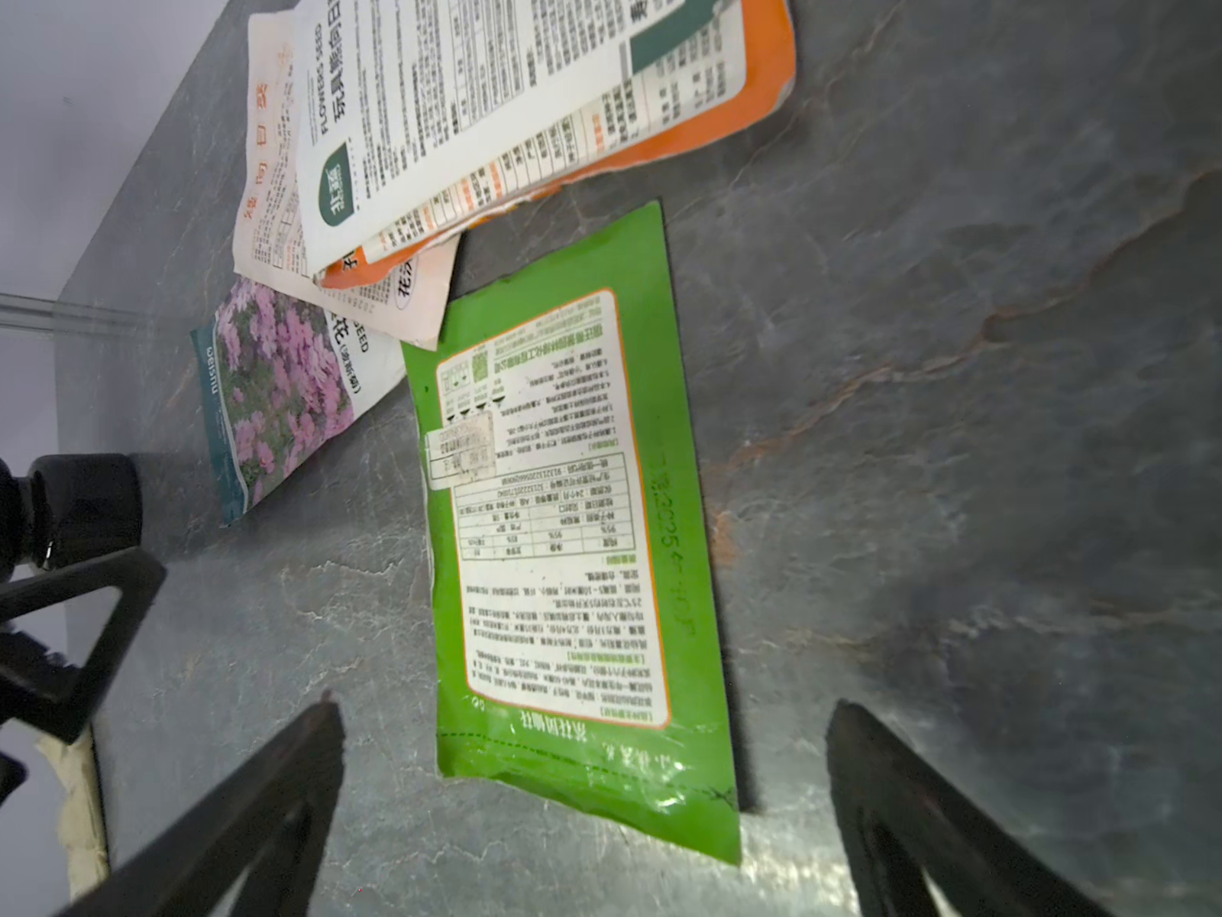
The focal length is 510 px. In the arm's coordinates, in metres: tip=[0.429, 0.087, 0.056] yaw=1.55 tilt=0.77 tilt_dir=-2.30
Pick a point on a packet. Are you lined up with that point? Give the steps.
Packet: at (583, 711)
Going straight down, the gripper lands at: (676, 668)
Offset right in the picture ≈ -0.028 m
Offset up in the picture ≈ -0.019 m
Picture right, in the arm's axes = (cos(yaw), sin(yaw)) = (cos(1.55), sin(1.55)) = (0.021, 1.000)
Picture up, in the arm's axes = (-sin(yaw), cos(yaw)) = (-1.000, 0.021)
Move = offset right × picture right + offset up × picture up = -0.028 × (0.021, 1.000) + (-0.019) × (-1.000, 0.021) = (0.018, -0.028) m
Target = tip + move = (0.429, 0.087) + (0.018, -0.028) = (0.447, 0.059) m
Length of the move = √(0.018² + (-0.028)²) = 0.033 m
Lined up (within 0.02 m)? 0.033 ≥ 0.02, so no
